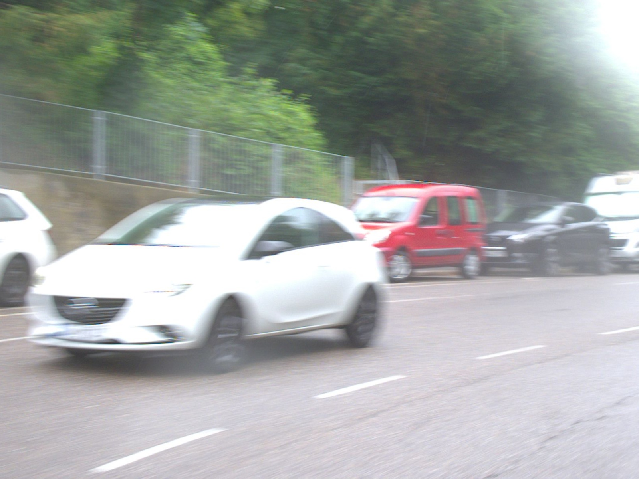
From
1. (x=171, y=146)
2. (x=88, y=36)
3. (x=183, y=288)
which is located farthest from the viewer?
(x=171, y=146)

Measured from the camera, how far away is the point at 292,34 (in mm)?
42333

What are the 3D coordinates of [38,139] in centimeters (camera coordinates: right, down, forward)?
(-487, -174, 2380)

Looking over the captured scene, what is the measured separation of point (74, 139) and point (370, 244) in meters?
12.3

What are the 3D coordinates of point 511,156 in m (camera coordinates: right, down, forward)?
(5.20, -2.24, 37.07)

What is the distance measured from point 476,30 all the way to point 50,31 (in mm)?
15089

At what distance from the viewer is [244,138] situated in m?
27.4

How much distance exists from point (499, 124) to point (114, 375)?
25.5 meters

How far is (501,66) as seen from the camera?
33.5 meters

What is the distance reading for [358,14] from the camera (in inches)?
1350

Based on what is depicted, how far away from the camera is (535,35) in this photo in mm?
34017

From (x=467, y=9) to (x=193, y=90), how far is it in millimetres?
7607

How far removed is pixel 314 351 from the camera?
41.9 ft

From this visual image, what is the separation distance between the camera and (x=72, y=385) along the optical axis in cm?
1031

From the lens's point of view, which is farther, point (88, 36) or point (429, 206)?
point (429, 206)

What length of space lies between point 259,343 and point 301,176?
17235 millimetres

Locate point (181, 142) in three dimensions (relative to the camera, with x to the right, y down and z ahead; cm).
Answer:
(-272, -190, 2701)

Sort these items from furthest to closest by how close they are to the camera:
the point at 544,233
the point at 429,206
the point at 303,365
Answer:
1. the point at 544,233
2. the point at 429,206
3. the point at 303,365

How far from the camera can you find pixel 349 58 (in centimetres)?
3568

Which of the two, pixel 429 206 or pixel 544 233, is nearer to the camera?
pixel 429 206

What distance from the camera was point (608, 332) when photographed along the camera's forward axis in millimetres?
14823

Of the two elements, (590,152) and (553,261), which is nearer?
(553,261)

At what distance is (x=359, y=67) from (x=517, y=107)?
4.25 metres
